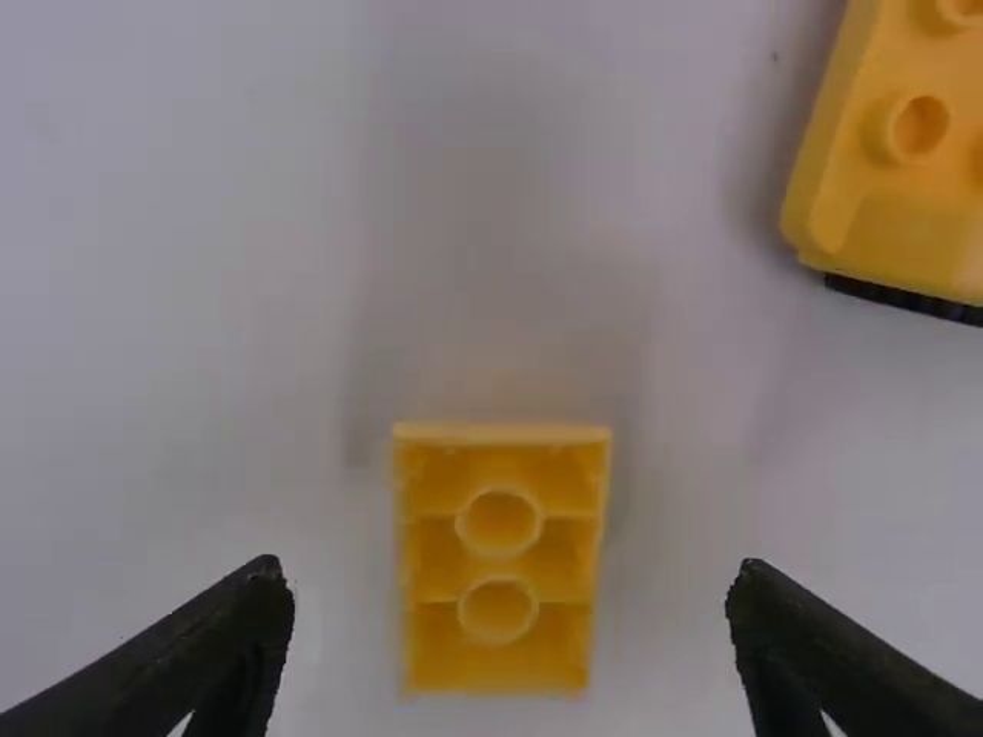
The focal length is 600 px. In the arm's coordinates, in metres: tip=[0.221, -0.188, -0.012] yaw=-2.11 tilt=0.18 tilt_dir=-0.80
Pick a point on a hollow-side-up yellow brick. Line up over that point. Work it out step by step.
Hollow-side-up yellow brick: pixel (503, 596)
Spot straight below the gripper: (507, 591)
Error right in the picture ≈ 0.000 m
Error up in the picture ≈ -0.001 m
Picture right, in the arm's axes = (cos(yaw), sin(yaw)) = (cos(-2.11), sin(-2.11)) = (-0.513, -0.858)
Picture up, in the arm's axes = (-sin(yaw), cos(yaw)) = (0.858, -0.513)
Move = error right * picture right + error up * picture up = 0.000 * (-0.513, -0.858) + (-0.001) * (0.858, -0.513) = (-0.001, 0.001) m
Target = tip + move = (0.221, -0.188) + (-0.001, 0.001) = (0.220, -0.187) m
Distance to move = sqrt((-0.001)^2 + 0.001^2) = 0.001 m
Lined up before the move (within 0.02 m)? 0.001 < 0.02, so yes
